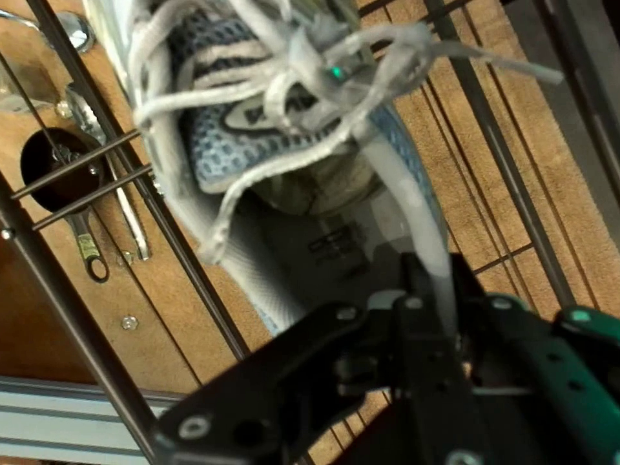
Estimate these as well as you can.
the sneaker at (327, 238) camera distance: 17.6 cm
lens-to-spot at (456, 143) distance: 51.7 cm
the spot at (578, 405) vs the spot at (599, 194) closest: the spot at (578, 405)
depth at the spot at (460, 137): 51.6 cm
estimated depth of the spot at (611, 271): 53.4 cm
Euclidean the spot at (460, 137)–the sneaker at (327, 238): 39.1 cm
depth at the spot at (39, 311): 59.6 cm
